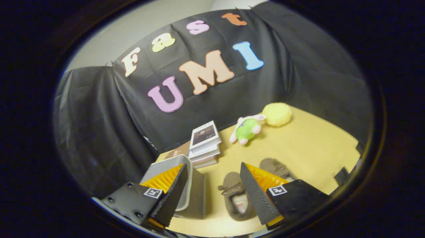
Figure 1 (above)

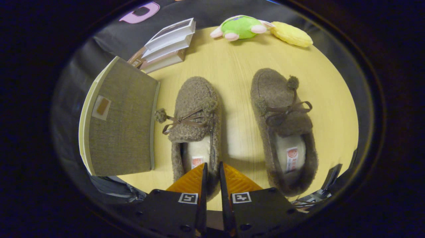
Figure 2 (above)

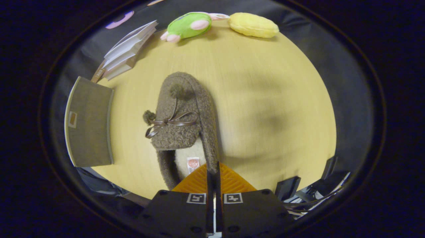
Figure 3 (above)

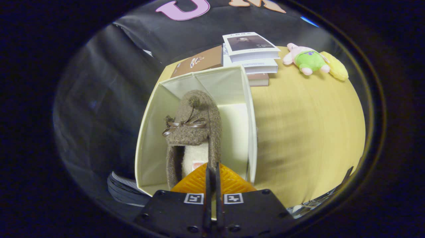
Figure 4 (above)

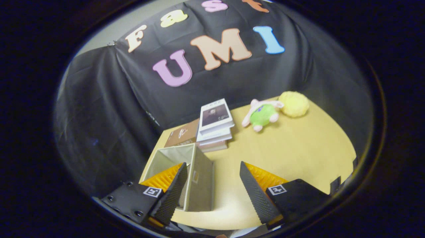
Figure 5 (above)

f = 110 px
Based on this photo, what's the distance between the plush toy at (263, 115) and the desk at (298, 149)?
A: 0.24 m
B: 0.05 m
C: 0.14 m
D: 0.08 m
A: 0.24 m
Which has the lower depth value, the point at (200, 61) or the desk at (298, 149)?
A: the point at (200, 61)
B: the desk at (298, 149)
B: the desk at (298, 149)
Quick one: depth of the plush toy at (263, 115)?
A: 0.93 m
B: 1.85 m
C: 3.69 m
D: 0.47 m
D: 0.47 m
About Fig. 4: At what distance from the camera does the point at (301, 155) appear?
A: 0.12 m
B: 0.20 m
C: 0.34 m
B: 0.20 m
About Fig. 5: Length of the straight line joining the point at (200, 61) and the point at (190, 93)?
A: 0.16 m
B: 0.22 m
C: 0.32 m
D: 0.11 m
C: 0.32 m
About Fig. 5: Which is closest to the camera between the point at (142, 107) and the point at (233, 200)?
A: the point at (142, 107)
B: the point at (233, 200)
B: the point at (233, 200)
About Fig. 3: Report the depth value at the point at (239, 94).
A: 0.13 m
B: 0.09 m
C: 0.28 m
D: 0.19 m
D: 0.19 m
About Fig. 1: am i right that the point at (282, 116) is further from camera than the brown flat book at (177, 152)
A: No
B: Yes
A: No
